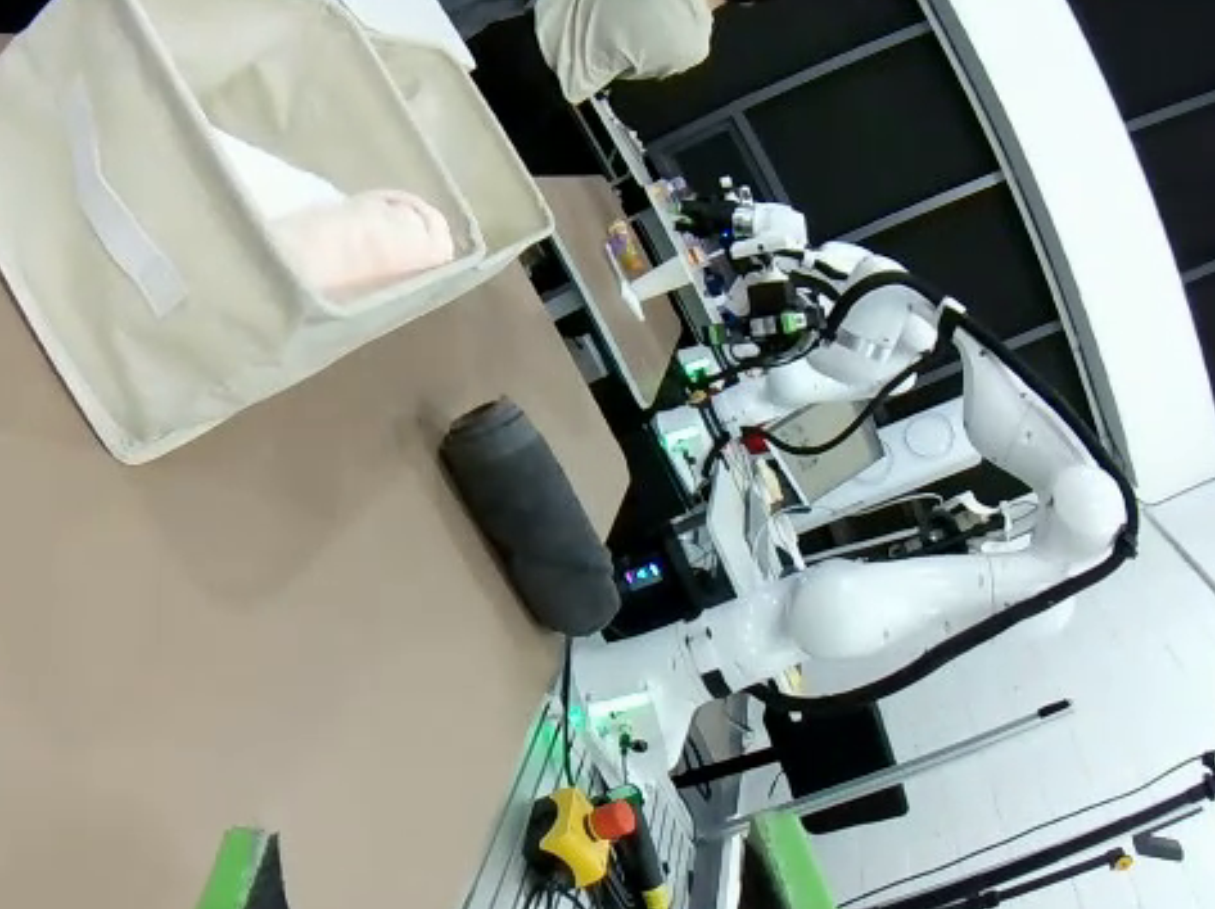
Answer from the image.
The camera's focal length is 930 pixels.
Measured from the camera, the grey towel at <538, 514> is 28.7 inches away.
The grey towel at <538, 514> measures 3.4 inches across.
A straight line from the grey towel at <538, 514> to the basket at <206, 196> would be 16.5 inches long.
The real-world length of the grey towel at <538, 514> comes to approximately 8.3 inches.
